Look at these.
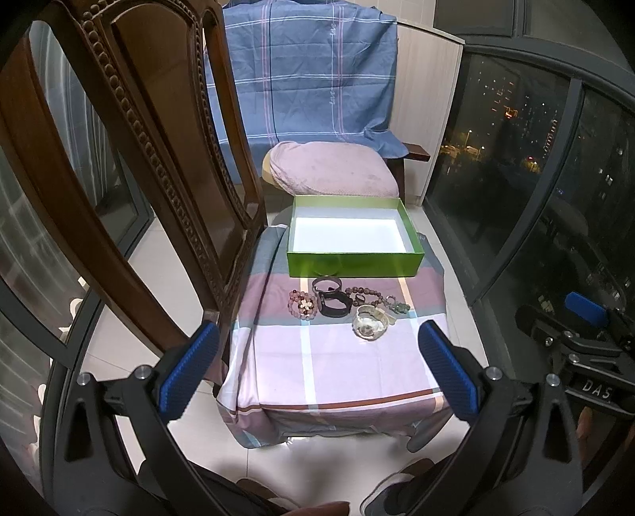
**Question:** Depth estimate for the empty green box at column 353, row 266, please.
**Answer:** approximately 47.5 cm

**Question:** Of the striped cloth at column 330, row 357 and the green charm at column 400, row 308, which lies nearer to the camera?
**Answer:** the striped cloth

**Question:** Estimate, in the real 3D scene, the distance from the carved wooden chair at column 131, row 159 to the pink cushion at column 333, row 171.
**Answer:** approximately 57.3 cm

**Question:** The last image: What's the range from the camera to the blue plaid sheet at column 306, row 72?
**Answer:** approximately 89.3 cm

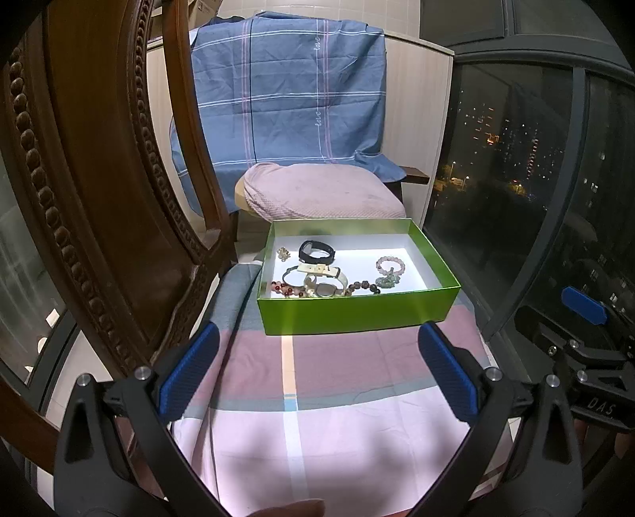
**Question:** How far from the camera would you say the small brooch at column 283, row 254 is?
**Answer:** approximately 45.8 cm

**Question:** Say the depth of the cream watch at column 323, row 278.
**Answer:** approximately 41.5 cm

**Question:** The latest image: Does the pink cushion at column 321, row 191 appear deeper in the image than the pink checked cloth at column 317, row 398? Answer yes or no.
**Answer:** yes

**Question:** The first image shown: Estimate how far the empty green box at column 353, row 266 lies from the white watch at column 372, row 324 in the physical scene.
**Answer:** approximately 11.8 cm

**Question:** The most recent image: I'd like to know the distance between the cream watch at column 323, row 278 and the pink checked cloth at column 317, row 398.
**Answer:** approximately 21.0 cm

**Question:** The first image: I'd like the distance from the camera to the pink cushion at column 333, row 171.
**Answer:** approximately 67.6 cm

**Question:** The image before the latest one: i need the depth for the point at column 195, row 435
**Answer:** approximately 53.0 cm

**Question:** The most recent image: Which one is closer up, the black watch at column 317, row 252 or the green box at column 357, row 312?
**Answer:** the green box

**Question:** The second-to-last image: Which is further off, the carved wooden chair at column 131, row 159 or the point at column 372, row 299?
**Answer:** the point at column 372, row 299

